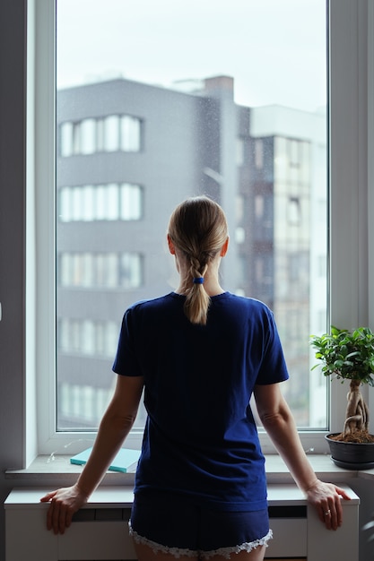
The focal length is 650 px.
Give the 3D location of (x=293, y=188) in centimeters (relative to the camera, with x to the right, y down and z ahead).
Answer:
(36, -31, 219)

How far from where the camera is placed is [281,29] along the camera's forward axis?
2.18 m

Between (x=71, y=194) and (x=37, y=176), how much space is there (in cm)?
12

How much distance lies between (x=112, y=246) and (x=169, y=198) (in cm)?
25

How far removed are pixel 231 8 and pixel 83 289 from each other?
1058 mm

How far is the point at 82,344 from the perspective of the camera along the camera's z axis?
2176 millimetres

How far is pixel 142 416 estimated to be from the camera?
2.19 m

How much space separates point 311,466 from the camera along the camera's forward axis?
190 cm

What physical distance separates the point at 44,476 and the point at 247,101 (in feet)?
4.43

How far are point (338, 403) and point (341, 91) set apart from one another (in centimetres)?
103

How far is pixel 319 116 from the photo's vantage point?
218 centimetres

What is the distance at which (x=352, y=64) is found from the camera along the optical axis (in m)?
2.15

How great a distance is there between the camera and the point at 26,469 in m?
1.96

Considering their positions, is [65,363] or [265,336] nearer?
[265,336]

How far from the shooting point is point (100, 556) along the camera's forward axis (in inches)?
70.3

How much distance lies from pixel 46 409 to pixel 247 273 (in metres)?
0.80

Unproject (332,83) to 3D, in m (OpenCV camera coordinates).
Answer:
(0.48, -0.65, 2.15)

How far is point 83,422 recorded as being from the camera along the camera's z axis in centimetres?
218

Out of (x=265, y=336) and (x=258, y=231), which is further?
(x=258, y=231)

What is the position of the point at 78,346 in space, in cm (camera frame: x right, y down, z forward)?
(-36, 22, 218)

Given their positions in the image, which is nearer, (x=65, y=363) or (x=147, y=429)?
(x=147, y=429)
